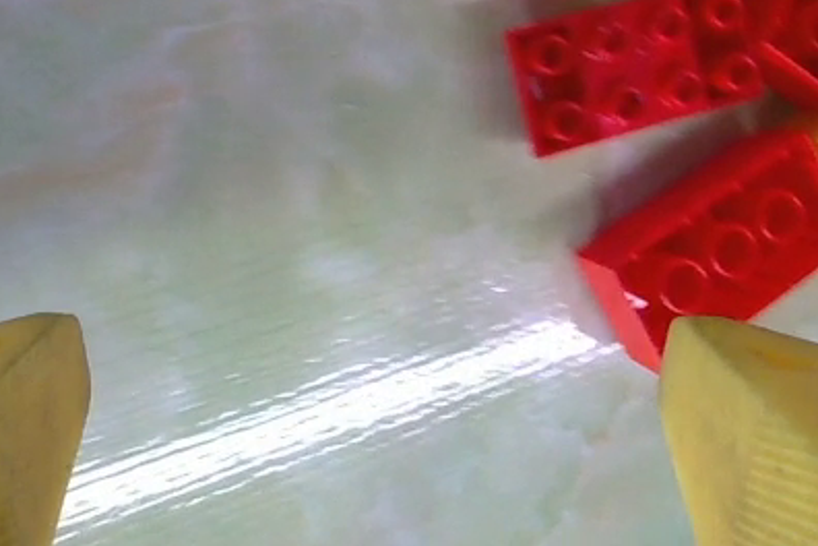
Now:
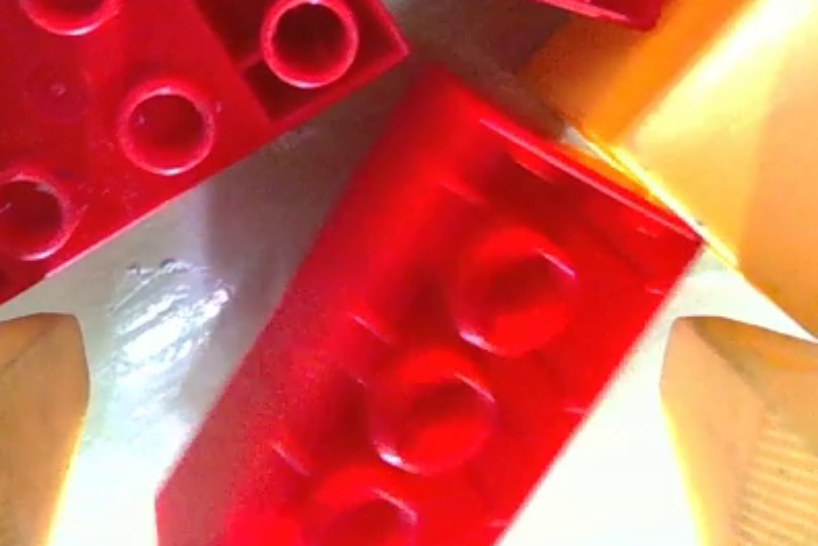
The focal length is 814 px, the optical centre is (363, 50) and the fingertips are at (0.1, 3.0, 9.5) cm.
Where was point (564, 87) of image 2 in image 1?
[815, 128]
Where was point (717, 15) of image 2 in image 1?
out of view
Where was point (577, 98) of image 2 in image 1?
out of view
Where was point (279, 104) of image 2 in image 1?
[716, 97]
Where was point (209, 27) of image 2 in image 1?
[697, 60]
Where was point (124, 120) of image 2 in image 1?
[674, 81]
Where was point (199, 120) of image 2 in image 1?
[692, 92]
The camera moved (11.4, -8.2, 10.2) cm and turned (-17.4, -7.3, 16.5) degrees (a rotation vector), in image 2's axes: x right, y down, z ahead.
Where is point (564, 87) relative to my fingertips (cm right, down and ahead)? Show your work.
Same point in image 1: (815, 128)
Lens distortion: small
With the camera's turn undone = (815, 128) rotated by (17.4, 7.3, -16.5) degrees = (952, -291)
Shift in x = 952 - 564 = 388 px
Pixels from centre = 952 - 363 = 589 px
Depth = (focal length × move right - pixels from centre × move ahead) / shift = (814 × 11.4 - 589 × 10.2) / 388 = (9279.6 - 6007.8) / 388 = 3271.8 / 388 = 8.4 cm
Right of the camera = (x - centre x) × depth / focal length = (564 - 363) × 8.4 / 814 = 2.1 cm
Down from the camera = (y - centre y) × depth / focal length = (87 - 50) × 8.4 / 814 = 0.4 cm
From the fingertips = (right, down, depth) - fingertips = (2.1, 0.4, 8.4) - (0.1, 3.0, 9.5) = (2.0, -2.6, -1.1) cm
Is that point where the fingertips would close? no
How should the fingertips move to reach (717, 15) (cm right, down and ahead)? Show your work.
Same point in image 1: out of view, so can't triangulate
Depth ≈ 7.5 cm
Right of the camera = (x - centre x) × depth / focal length = (717 - 363) × 7.5 / 814 = 3.3 cm
Down from the camera = (y - centre y) × depth / focal length = (15 - 50) × 7.5 / 814 = -0.3 cm
From the fingertips = (right, down, depth) - fingertips = (3.3, -0.3, 7.5) - (0.1, 3.0, 9.5) = (3.2, -3.3, -2.0) cm
Is that point where the fingertips would close? no
